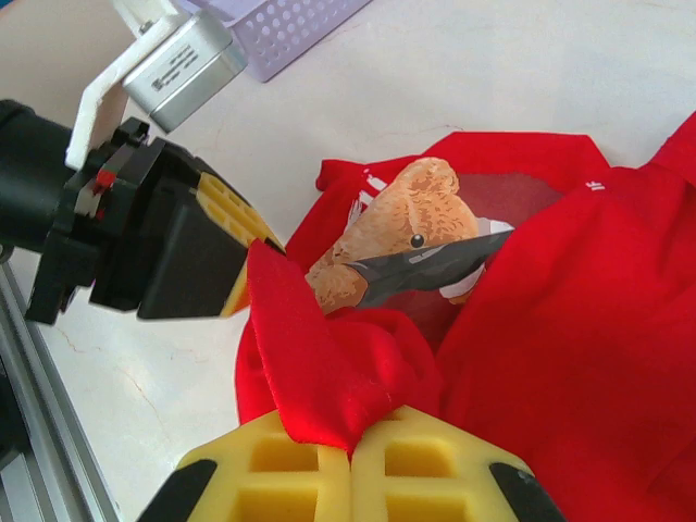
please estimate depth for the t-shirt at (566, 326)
9.8 inches from the camera.

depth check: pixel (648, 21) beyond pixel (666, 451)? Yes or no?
Yes

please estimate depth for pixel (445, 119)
Roughly 15.7 inches from the viewpoint.

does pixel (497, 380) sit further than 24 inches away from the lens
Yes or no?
No

